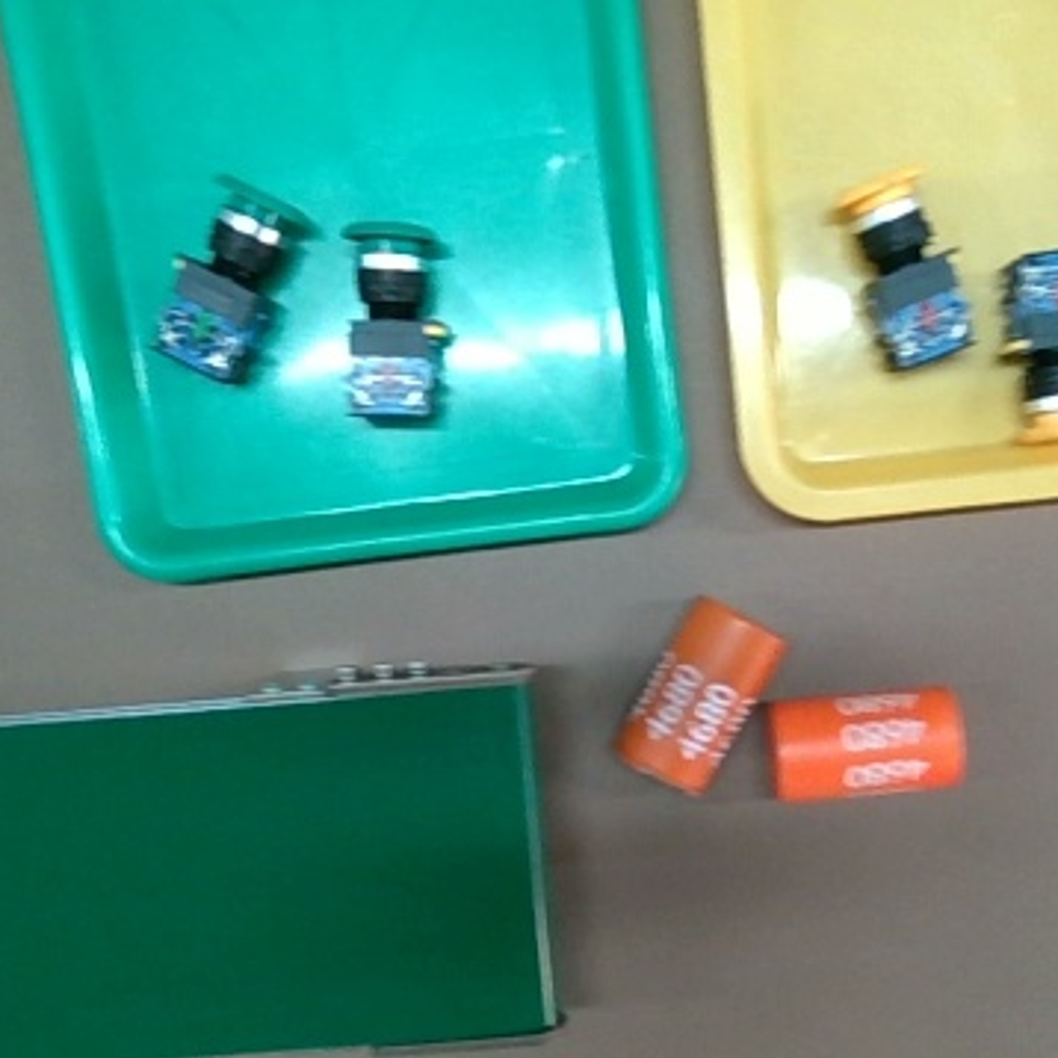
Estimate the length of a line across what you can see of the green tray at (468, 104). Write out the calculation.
Actual size ≈ 25.0 cm
Opposite edges: (54, 280), (657, 219)
Size in the image = √((657 − 54)² + (280 − 219)²) = 606 px
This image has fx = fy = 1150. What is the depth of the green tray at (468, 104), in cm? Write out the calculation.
Distance from the camera = focal length × actual size / size in the image = 1150 × 25.0 / 606 = 47.4 cm
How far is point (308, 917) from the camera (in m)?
0.468
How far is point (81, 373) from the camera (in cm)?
47.6
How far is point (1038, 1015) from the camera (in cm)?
56.4
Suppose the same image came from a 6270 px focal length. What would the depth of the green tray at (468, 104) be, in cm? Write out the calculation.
Distance from the camera = focal length × actual size / size in the image = 6270 × 25.0 / 606 = 258.7 cm
